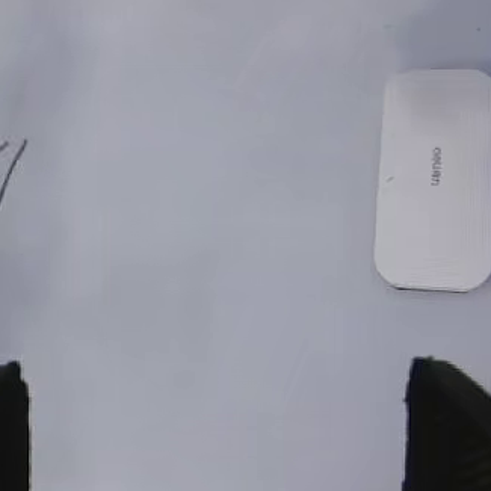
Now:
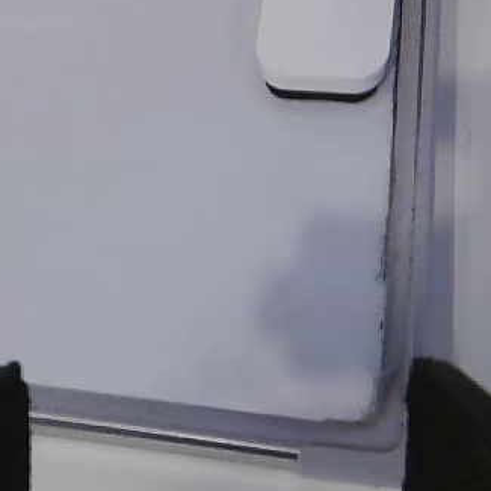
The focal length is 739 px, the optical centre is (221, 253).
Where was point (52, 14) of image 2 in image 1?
[187, 204]
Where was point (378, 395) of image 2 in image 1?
out of view
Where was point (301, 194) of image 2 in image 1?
hidden
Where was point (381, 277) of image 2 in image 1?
out of view
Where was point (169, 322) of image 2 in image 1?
out of view
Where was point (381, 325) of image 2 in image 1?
out of view
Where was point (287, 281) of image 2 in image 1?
hidden
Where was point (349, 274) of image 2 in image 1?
hidden
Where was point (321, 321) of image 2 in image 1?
out of view
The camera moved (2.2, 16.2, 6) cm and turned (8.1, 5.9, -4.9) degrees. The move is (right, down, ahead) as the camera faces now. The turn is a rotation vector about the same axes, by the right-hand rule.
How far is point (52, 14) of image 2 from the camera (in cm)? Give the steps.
Same point in image 1: (187, 204)
Lens distortion: small
Without the rotation = (187, 204) rotated by (-8.1, -5.9, 4.9) degrees = (110, 303)
Disparity in y = 303 - 14 = 289 px
Pixels from centre = 303 - 253 = 50 px
Depth = (focal length * move down - pixels from centre * move ahead) / disparity = (739 * 16.2 - 50 * 6) / 289 = (11971.8 - 300) / 289 = 11671.8 / 289 = 40.4 cm
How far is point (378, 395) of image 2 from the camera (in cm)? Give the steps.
Same point in image 1: out of view, so can't triangulate
Depth by eye ~ 28.0 cm
